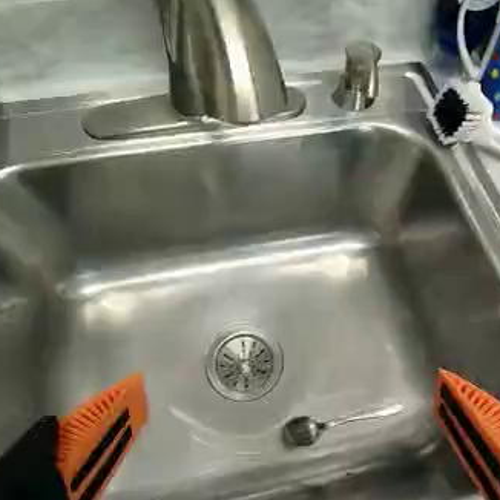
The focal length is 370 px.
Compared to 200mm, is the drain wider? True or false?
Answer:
False
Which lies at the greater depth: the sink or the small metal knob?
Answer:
sink
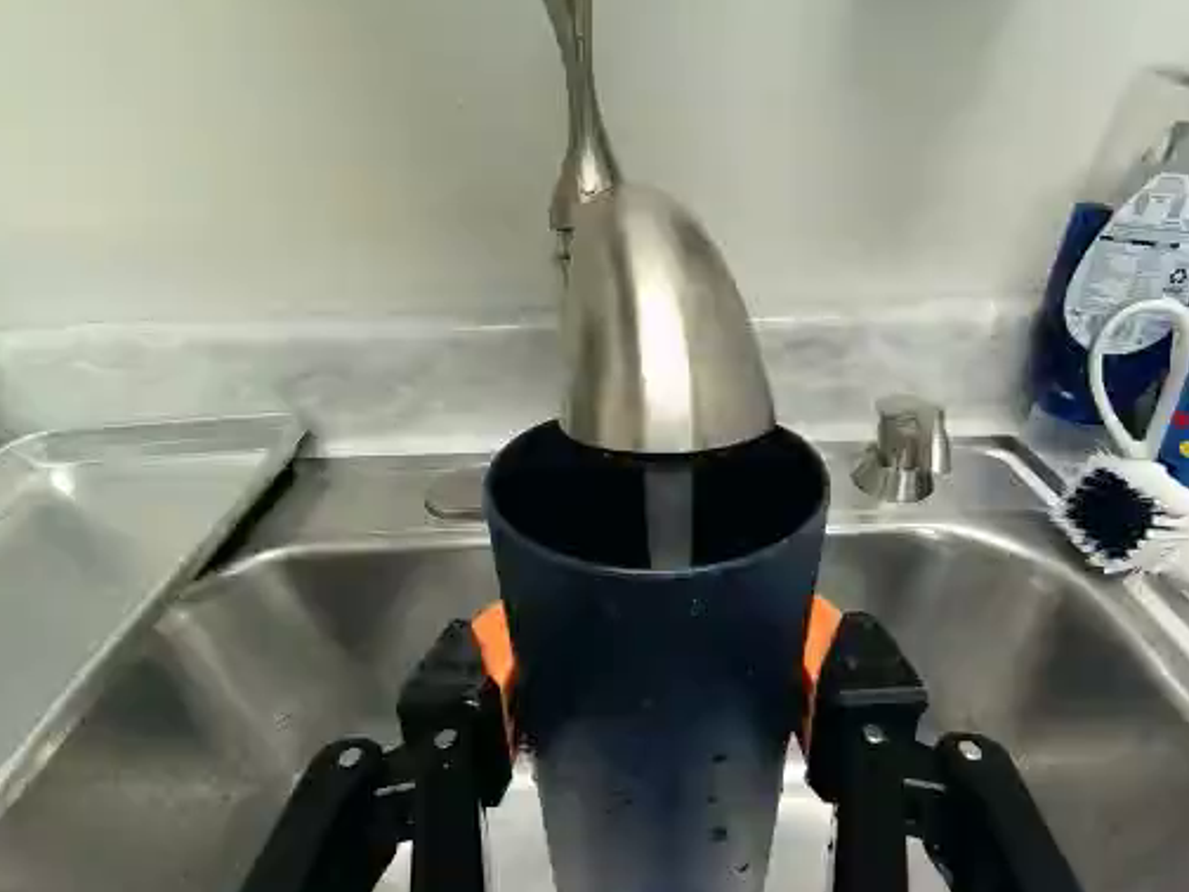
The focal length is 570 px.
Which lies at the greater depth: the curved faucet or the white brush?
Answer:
white brush
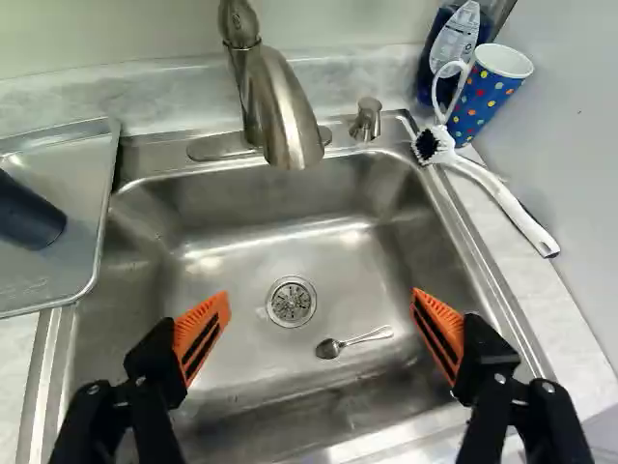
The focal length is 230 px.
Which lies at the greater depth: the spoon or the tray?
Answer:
spoon
